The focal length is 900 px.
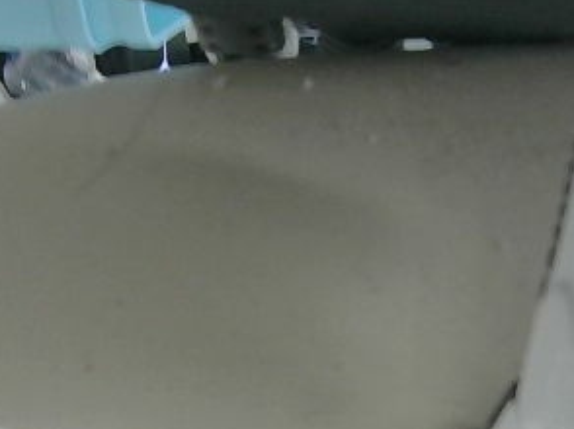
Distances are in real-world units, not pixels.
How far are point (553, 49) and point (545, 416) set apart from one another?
0.176ft

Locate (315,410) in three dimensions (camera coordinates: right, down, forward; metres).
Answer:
(0.004, 0.030, 0.136)

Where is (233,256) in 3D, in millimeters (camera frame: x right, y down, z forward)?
(-8, 6, 134)

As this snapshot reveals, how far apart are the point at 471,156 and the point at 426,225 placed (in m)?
0.01

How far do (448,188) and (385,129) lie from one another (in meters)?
0.01

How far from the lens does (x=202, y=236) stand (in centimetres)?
13.6

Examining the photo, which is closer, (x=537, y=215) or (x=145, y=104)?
(x=537, y=215)

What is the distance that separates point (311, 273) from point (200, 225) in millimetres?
19

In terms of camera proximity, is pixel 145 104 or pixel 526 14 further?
pixel 145 104

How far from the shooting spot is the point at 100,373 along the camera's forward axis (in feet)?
0.46

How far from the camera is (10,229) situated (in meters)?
0.14

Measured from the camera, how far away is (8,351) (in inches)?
5.71

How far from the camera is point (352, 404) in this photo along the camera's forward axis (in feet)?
0.44

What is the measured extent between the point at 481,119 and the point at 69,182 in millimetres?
64

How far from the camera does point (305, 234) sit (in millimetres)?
132

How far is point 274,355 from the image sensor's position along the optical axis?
5.25 inches

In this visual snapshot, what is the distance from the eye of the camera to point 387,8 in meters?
0.12

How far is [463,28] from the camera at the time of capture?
5.06 inches

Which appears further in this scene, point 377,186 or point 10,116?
point 10,116

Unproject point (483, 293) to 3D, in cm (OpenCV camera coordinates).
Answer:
(2.8, 1.1, 12.5)
